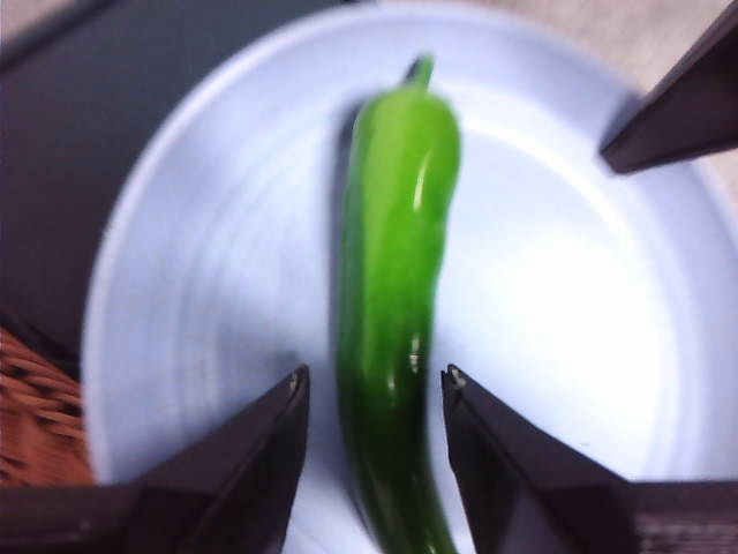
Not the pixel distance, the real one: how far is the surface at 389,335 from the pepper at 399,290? Just about 1.3 cm.
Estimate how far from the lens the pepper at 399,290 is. Maybe 14.3 cm.
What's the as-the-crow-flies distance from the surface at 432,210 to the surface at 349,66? I'd say 6.0 cm.
